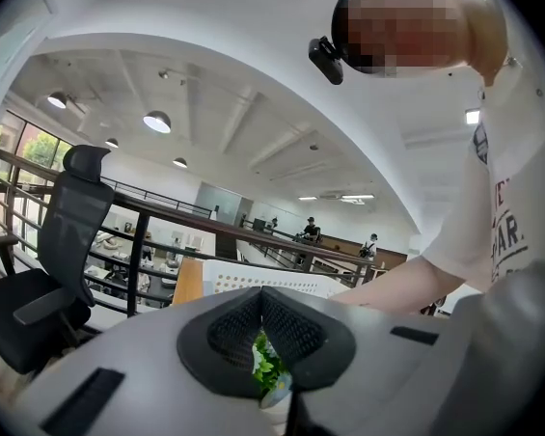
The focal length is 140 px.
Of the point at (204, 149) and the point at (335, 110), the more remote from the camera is the point at (204, 149).
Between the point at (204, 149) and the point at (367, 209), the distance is 7.5 m.
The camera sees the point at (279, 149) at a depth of 4.6 m.
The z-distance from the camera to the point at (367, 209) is 5.5 m.
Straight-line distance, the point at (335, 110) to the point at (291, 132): 2.8 m.
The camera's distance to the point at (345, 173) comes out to 4.6 m.
